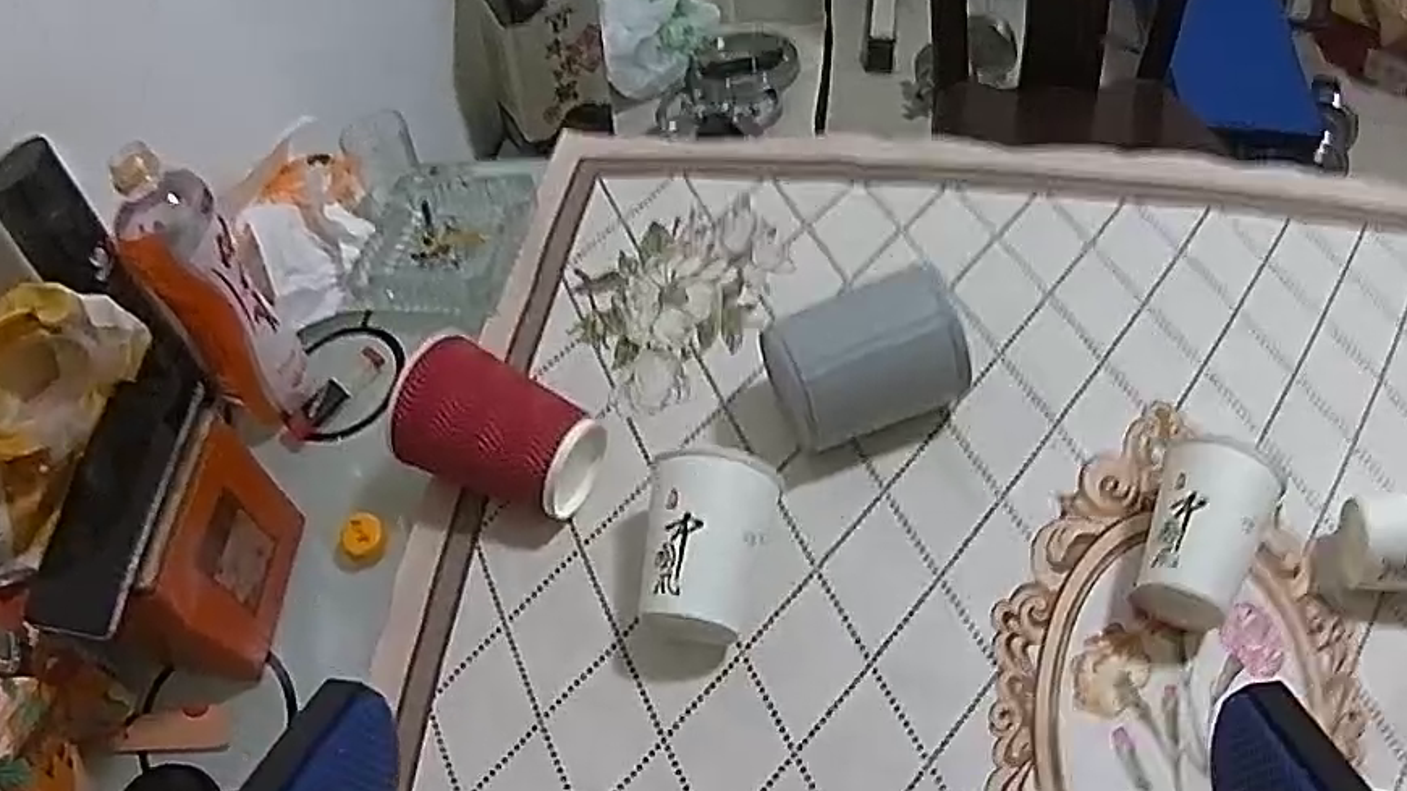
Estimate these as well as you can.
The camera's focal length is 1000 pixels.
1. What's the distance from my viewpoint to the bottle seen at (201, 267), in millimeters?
It's 516 millimeters away.
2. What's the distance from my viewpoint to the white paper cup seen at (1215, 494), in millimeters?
It's 494 millimeters away.
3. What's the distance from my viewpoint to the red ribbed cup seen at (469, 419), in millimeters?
It's 537 millimeters away.
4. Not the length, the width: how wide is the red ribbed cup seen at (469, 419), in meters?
0.07 meters or so.
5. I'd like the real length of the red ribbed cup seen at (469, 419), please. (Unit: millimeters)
126 millimeters or so.
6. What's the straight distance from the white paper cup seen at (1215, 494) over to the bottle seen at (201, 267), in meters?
Roughly 0.59 meters in a straight line.
